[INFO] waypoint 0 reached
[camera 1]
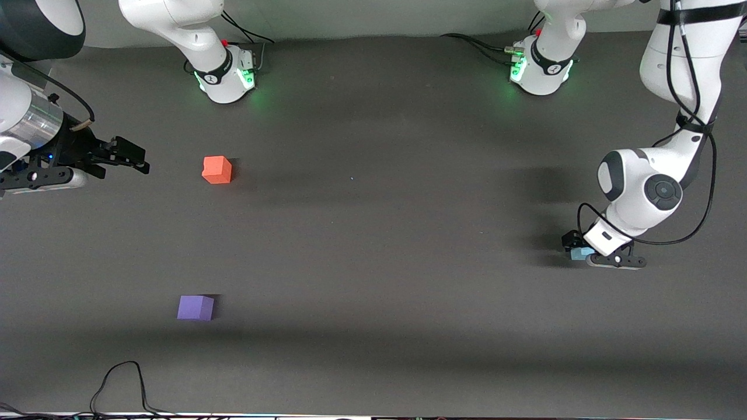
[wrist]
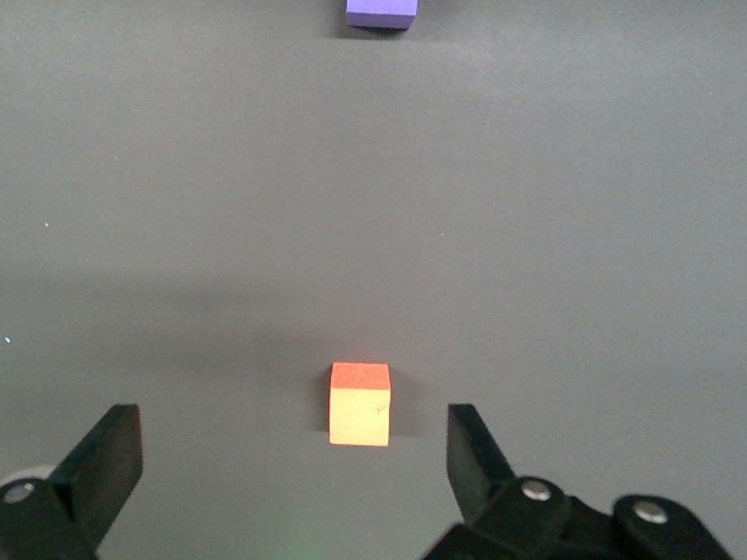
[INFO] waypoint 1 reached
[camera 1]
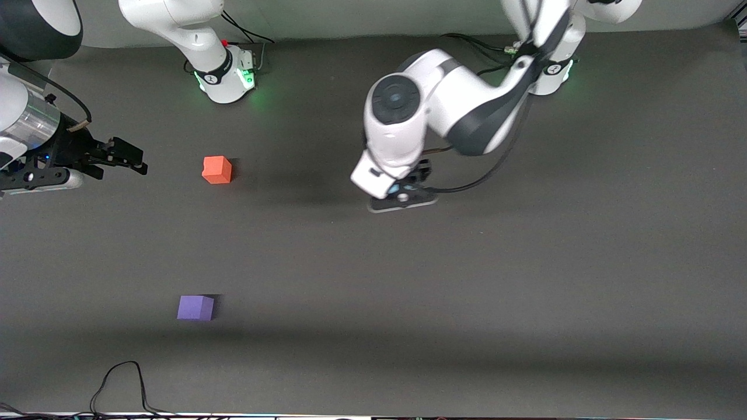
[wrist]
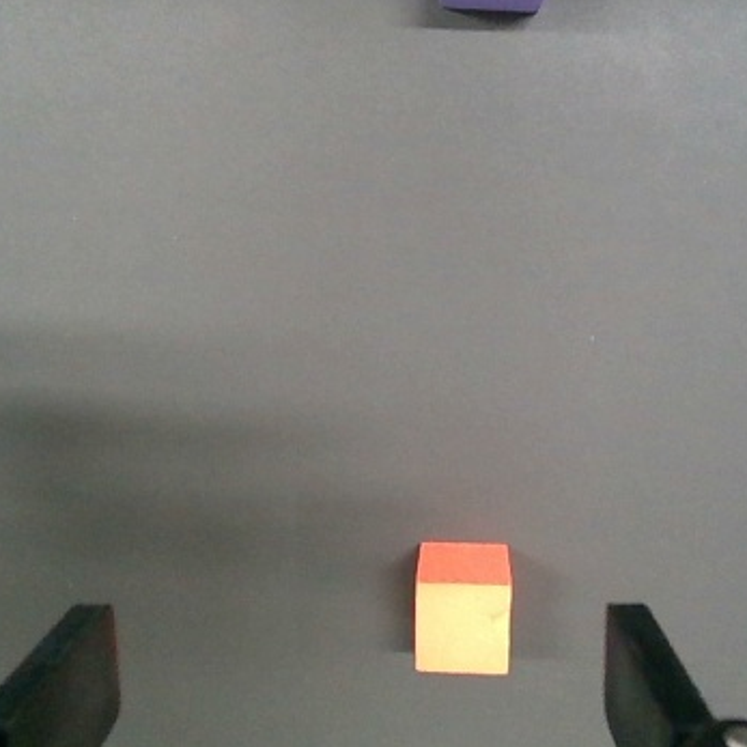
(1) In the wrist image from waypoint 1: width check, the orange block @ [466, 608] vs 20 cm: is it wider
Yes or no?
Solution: no
